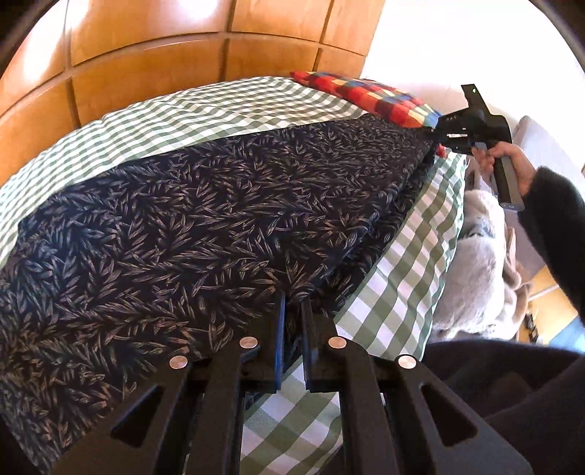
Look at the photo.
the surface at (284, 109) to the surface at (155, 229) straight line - 33.9 cm.
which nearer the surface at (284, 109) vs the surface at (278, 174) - The surface at (278, 174).
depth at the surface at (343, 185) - 21.9 cm.
